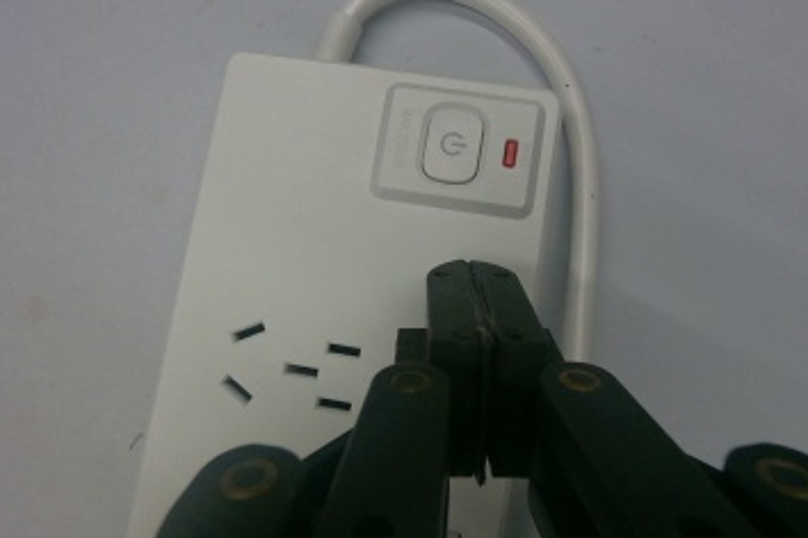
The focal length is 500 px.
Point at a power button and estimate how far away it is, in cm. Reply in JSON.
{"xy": [450, 144], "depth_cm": 11.7}
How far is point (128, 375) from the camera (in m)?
0.144
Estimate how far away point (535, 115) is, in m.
0.117
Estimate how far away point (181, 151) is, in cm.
15.0
